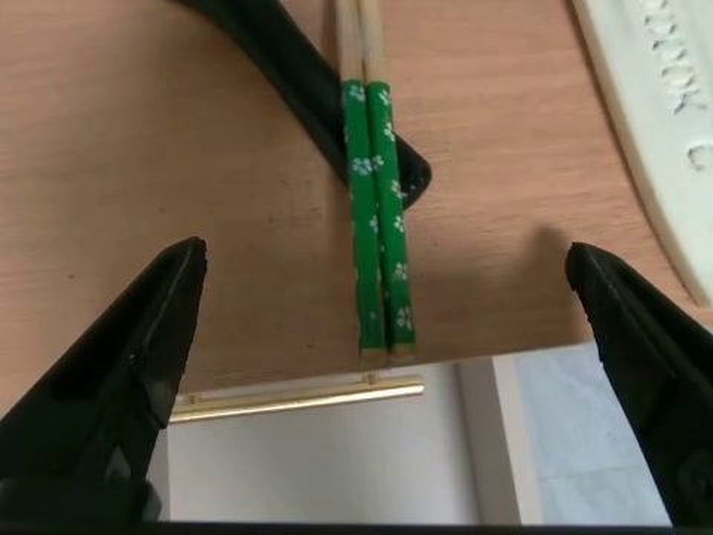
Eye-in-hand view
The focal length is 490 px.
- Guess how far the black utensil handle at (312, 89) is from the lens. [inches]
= 5.7
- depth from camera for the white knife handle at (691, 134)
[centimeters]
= 14.9
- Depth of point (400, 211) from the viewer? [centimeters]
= 13.7
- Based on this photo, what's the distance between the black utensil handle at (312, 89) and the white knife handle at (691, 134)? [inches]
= 4.6
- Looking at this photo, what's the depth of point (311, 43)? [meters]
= 0.152
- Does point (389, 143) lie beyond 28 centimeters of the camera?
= nope
